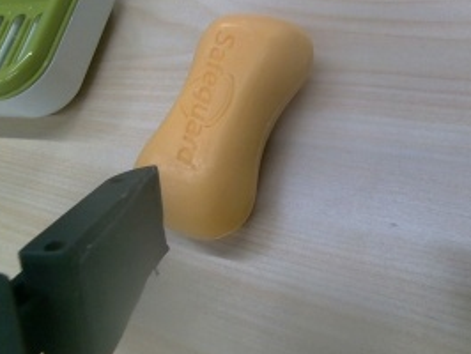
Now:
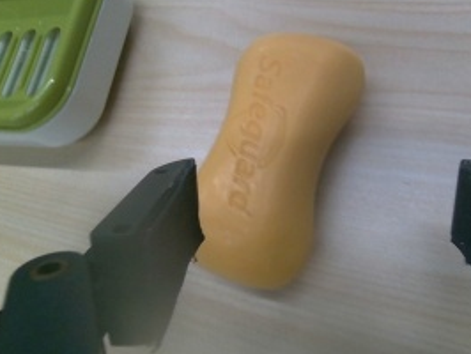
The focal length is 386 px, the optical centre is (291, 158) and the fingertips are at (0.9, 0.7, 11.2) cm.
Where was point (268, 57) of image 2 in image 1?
[223, 32]
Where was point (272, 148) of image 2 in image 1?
[219, 110]
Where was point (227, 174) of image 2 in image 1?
[178, 133]
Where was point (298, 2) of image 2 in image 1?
out of view
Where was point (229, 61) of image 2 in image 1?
[199, 43]
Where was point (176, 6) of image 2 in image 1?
out of view
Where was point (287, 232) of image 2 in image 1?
[229, 186]
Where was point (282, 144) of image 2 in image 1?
[228, 107]
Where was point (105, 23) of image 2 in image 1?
[86, 7]
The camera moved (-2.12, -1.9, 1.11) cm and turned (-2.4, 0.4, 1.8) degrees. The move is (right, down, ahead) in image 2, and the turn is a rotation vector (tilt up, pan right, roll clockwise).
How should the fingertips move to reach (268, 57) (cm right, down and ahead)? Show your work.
Same point in image 1: (223, 32)
Lens distortion: small
With the camera's turn undone = (223, 32) rotated by (2.4, -0.4, -1.8) degrees = (215, 16)
Shift in x = 215 − 268 = -53 px
Pixels from centre = 215 − 291 = -76 px
Depth = (focal length × move right − pixels from centre × move ahead) ÷ shift = (386 × (-2.12) − (-76) × 1.11) ÷ (-53) = (-818.32 − (-84.36)) ÷ (-53) = -733.96 ÷ (-53) = 13.8 cm
Right of the camera = (x − centre x) × depth ÷ focal length = (268 − 291) × 13.8 ÷ 386 = -0.8 cm
Down from the camera = (y − centre y) × depth ÷ focal length = (57 − 158) × 13.8 ÷ 386 = -3.6 cm
From the fingertips = (right, down, depth) − fingertips = (-0.8, -3.6, 13.8) − (0.9, 0.7, 11.2) = (-1.7, -4.3, 2.6) cm
Would closing now pinch that exact spot? no
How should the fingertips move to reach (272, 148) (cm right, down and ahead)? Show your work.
Same point in image 1: (219, 110)
Lens distortion: small
With the camera's turn undone = (219, 110) rotated by (2.4, -0.4, -1.8) degrees = (214, 96)
Shift in x = 214 − 272 = -58 px
Pixels from centre = 214 − 291 = -77 px
Depth = (focal length × move right − pixels from centre × move ahead) ÷ shift = (386 × (-2.12) − (-77) × 1.11) ÷ (-58) = (-818.32 − (-85.47)) ÷ (-58) = -732.85 ÷ (-58) = 12.6 cm
Right of the camera = (x − centre x) × depth ÷ focal length = (272 − 291) × 12.6 ÷ 386 = -0.6 cm
Down from the camera = (y − centre y) × depth ÷ focal length = (148 − 158) × 12.6 ÷ 386 = -0.3 cm
From the fingertips = (right, down, depth) − fingertips = (-0.6, -0.3, 12.6) − (0.9, 0.7, 11.2) = (-1.5, -1.0, 1.4) cm
Would closing now pinch that exact spot? no
